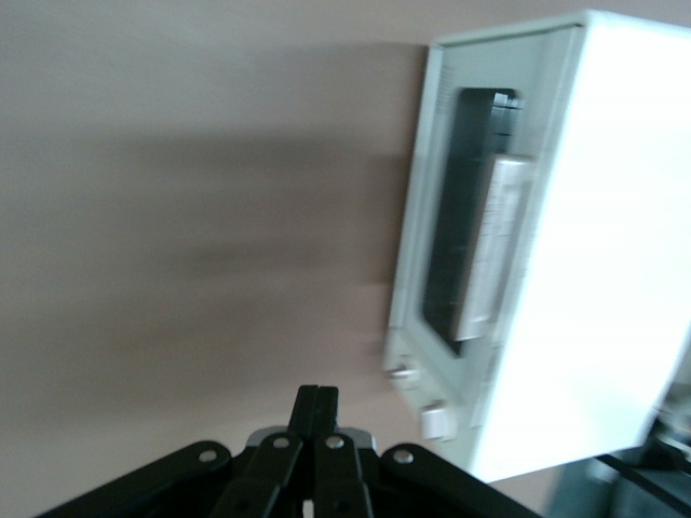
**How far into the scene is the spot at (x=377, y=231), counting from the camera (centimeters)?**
Somewhere near 46 centimeters.

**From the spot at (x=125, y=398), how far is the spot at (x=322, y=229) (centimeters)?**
Looks like 28 centimeters.

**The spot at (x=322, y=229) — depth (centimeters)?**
The depth is 44 centimeters.

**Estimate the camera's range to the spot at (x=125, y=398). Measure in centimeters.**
The spot at (x=125, y=398) sits about 44 centimeters away.

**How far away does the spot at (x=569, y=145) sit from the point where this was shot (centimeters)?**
I'd say 25 centimeters.

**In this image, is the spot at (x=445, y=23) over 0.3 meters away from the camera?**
Yes.

